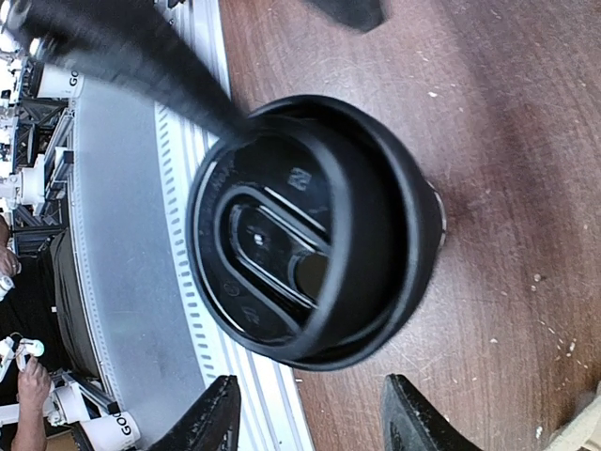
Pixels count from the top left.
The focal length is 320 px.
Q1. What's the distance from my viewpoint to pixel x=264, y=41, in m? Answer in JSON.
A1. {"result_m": 0.241}

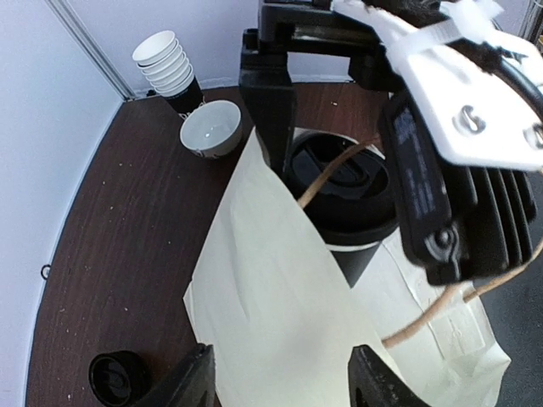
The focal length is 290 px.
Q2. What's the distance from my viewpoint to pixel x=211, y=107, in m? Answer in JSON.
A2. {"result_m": 0.503}

